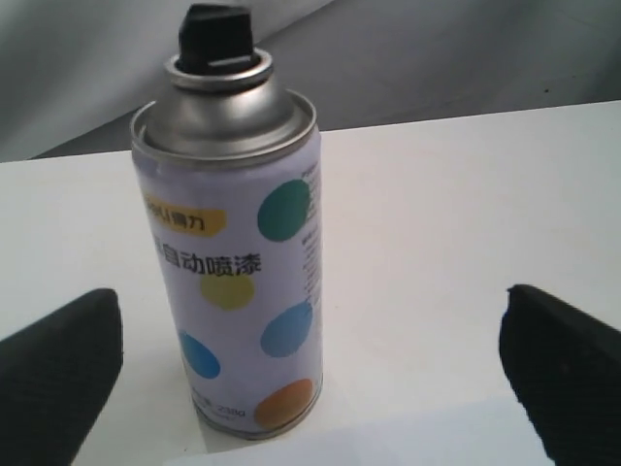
In three-dimensional space, how far apart are the surface at <430, 193> and the surface at <483, 251>? I need it in cm.
~7.0 centimeters

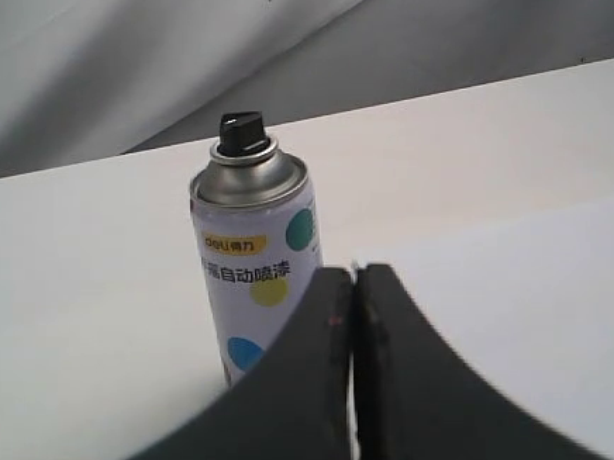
In three-dimensional space, how far apart are the surface at <33, 286> and the surface at <521, 339>? I need it in cm.
~34.1 centimeters

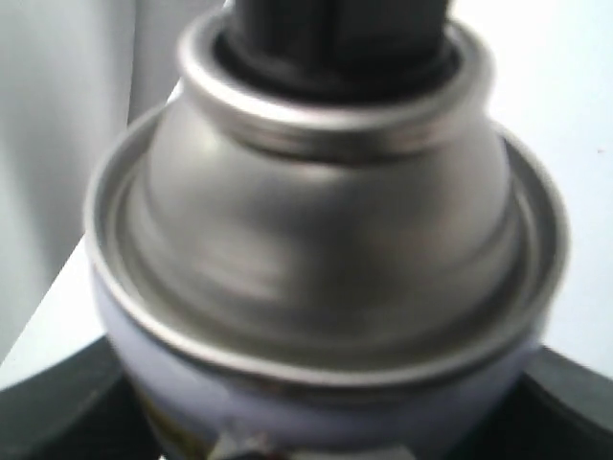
In three-dimensional space, how far apart are the surface at <38, 245> and the surface at <41, 52>? I need it in cm.
~27.8 centimeters

